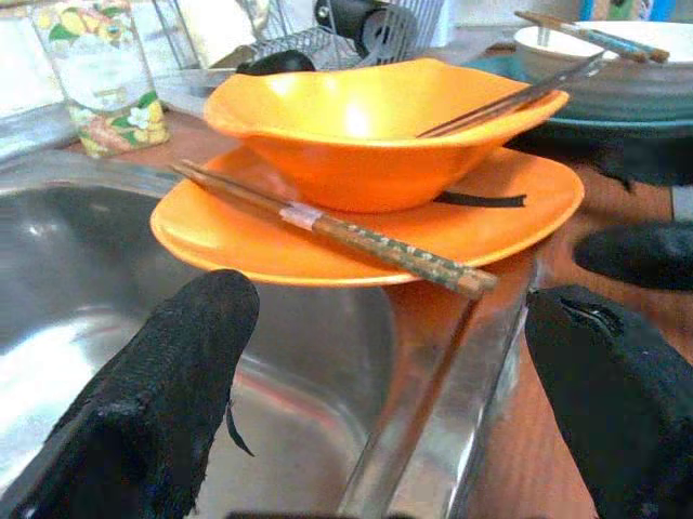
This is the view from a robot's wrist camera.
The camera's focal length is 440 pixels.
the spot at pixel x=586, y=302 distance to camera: 8.3 cm.
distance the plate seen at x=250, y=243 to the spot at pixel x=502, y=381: 12.7 cm.
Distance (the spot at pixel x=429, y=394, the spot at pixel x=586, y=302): 8.6 cm.
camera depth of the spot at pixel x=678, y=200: 26.3 cm.
